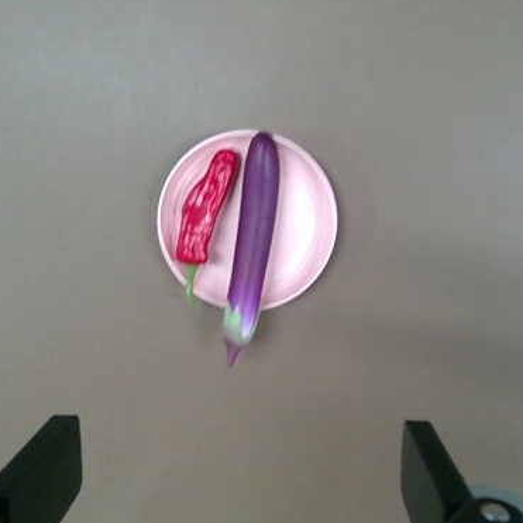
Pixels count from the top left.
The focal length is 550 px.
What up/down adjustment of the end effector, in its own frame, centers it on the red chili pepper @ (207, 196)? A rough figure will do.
up: 3 in
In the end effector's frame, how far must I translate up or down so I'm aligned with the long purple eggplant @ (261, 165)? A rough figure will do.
up: 4 in
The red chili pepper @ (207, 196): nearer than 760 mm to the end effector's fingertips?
yes
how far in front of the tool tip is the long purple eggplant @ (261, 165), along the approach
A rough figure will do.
16 in
